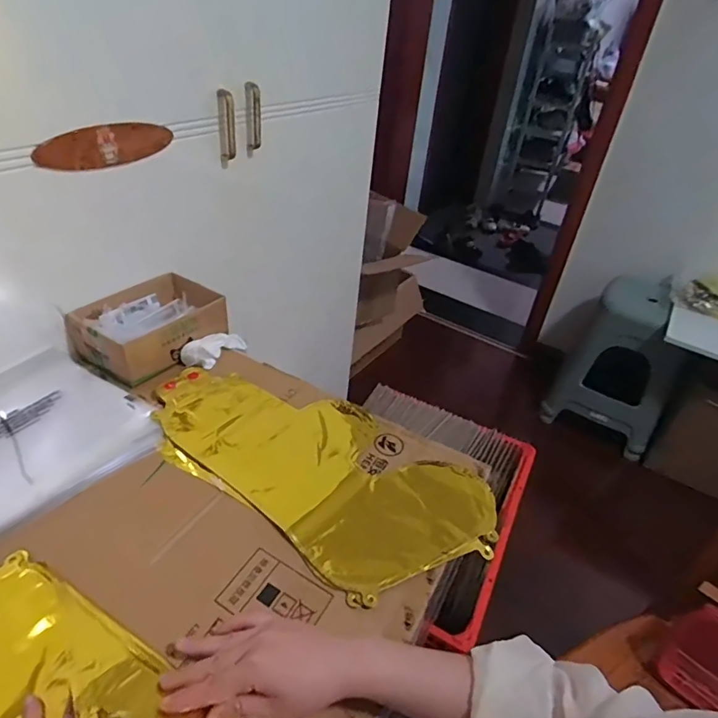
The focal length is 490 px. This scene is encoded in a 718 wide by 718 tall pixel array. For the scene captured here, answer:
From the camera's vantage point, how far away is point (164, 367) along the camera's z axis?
706 mm

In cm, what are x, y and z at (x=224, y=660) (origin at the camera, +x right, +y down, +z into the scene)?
(-10.5, 23.4, 38.2)

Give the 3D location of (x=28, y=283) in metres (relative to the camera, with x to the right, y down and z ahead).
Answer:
(-0.458, -0.105, 0.681)

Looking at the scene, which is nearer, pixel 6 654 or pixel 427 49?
pixel 6 654

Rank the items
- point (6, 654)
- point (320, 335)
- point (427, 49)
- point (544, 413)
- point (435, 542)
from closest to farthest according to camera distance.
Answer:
point (6, 654) → point (435, 542) → point (320, 335) → point (544, 413) → point (427, 49)

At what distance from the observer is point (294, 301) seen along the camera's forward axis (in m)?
1.549

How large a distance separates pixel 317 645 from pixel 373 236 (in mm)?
1561

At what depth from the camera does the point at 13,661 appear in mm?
399

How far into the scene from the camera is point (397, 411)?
42.35 inches

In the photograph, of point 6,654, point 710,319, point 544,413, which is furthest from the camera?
point 544,413

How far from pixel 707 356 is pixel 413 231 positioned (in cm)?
107.3

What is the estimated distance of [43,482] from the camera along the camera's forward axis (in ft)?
2.488

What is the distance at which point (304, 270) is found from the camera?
58.86 inches

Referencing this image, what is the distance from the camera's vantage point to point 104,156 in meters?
0.647

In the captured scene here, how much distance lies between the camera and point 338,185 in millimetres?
1338

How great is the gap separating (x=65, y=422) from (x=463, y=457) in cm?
60.4

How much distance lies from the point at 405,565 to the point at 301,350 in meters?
1.169

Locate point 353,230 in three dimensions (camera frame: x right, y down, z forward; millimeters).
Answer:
(-15, -366, 1404)

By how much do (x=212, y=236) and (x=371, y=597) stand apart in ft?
3.959

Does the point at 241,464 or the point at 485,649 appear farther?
the point at 241,464

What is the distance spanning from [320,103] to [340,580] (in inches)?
43.95

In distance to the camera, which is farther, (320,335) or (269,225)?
(320,335)

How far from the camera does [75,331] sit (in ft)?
2.266
